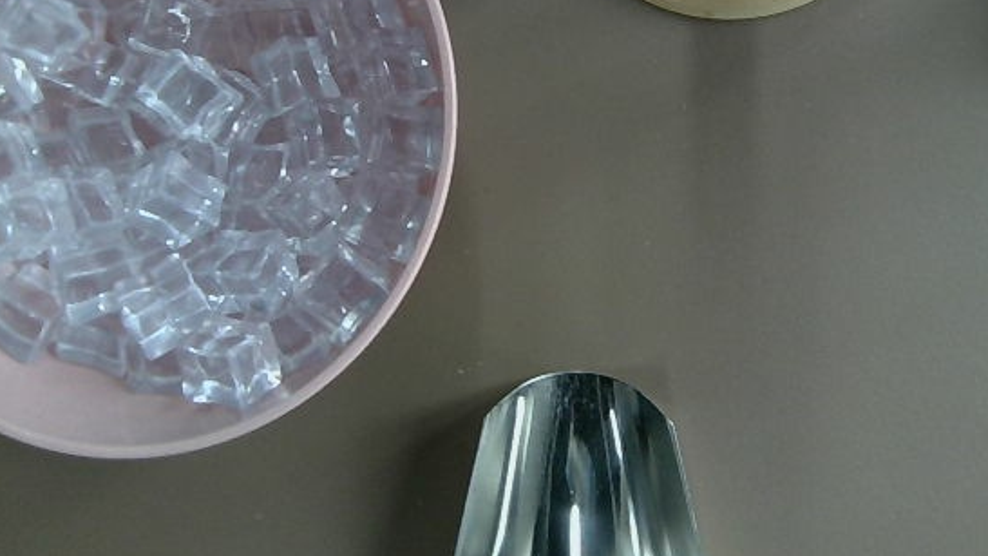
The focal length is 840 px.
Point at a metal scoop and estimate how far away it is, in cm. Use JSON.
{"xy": [579, 531], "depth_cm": 30.8}
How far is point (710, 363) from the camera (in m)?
0.330
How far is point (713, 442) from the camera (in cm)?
32.8
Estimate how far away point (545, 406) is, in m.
0.320
